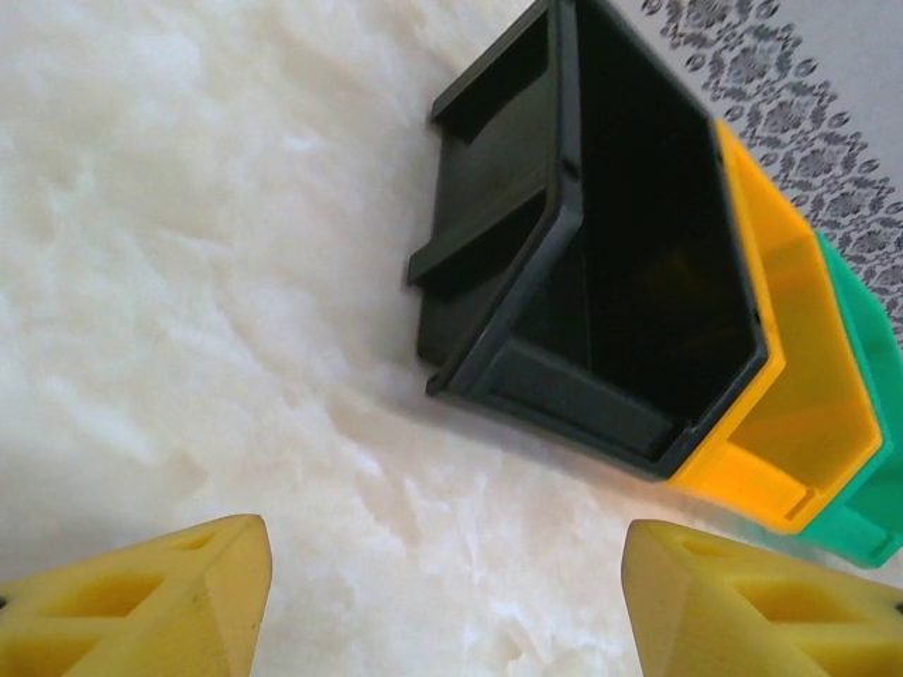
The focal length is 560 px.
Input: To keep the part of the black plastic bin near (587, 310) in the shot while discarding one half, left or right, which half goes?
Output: left
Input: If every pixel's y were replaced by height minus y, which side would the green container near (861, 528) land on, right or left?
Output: right
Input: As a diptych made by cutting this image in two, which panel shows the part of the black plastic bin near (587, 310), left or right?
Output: right
